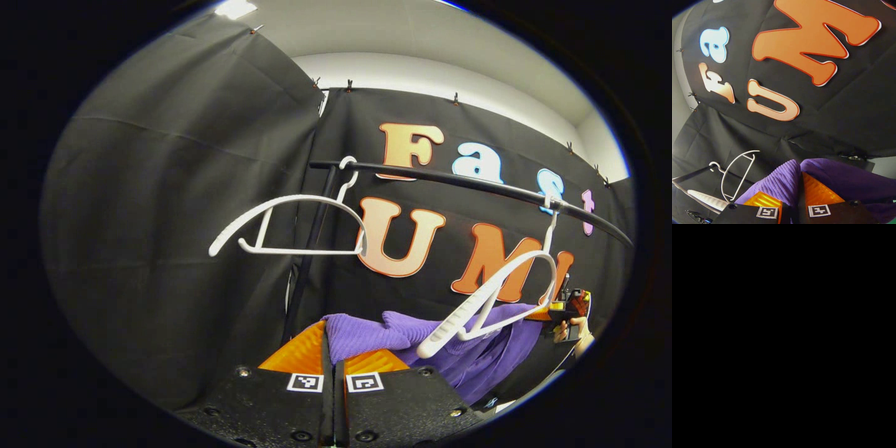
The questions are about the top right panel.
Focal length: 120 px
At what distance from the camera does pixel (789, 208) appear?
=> 6.5 cm
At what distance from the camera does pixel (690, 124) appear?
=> 92.5 cm
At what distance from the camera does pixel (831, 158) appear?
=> 98.4 cm
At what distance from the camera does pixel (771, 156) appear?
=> 97.3 cm
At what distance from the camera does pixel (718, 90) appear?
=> 75.3 cm
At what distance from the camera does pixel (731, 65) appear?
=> 52.1 cm
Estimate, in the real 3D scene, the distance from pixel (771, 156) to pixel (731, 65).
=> 86.3 cm
